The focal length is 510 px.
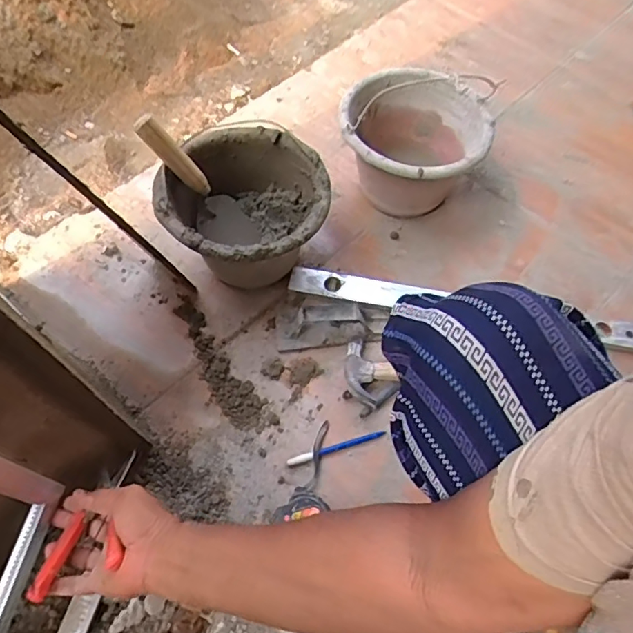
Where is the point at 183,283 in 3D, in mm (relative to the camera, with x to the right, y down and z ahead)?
(-220, -53, 868)

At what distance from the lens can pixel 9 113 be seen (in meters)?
1.04

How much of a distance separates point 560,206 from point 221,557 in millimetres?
847

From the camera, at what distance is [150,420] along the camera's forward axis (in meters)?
0.76

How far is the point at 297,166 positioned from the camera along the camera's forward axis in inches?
33.18

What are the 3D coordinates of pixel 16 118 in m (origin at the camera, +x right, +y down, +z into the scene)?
(-0.588, -0.386, 1.057)

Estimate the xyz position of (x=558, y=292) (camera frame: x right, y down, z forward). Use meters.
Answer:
(0.417, -0.041, 0.878)

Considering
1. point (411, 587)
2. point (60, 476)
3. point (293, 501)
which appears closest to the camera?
point (411, 587)

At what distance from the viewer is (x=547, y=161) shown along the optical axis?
1017 millimetres

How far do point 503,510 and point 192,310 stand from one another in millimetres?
650

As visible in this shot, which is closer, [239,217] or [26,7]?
[239,217]

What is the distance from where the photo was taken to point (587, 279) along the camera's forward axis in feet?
2.88

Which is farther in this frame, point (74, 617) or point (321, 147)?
point (321, 147)

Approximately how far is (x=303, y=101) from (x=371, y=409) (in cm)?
70.5

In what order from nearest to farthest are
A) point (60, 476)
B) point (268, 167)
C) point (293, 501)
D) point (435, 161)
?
point (60, 476) → point (293, 501) → point (268, 167) → point (435, 161)

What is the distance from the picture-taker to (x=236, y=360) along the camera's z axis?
809 mm

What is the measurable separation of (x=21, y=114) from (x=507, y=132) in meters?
0.97

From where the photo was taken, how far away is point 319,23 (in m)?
1.36

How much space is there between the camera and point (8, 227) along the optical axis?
3.196 ft

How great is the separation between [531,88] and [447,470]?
1021 mm

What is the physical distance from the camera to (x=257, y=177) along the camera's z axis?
2.892 feet

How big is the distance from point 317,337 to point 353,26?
37.35 inches

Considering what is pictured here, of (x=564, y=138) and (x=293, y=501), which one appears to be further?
(x=564, y=138)
